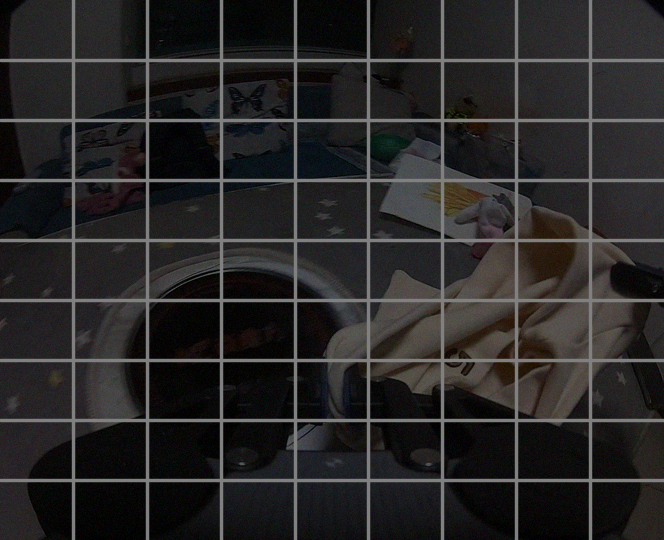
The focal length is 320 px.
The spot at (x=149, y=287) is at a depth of 1 foot.
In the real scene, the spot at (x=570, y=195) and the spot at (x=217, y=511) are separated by 6 feet, point to point.
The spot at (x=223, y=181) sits 4 feet from the camera.
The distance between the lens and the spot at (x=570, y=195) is 4 feet.
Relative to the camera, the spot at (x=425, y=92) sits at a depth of 7 feet.
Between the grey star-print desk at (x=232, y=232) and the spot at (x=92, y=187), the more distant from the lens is the spot at (x=92, y=187).
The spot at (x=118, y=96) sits 4 feet from the camera.
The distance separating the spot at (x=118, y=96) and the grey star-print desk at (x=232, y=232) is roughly 6 feet.
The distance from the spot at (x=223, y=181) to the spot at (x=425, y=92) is 5 feet.
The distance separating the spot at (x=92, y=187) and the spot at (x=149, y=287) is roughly 4 feet.
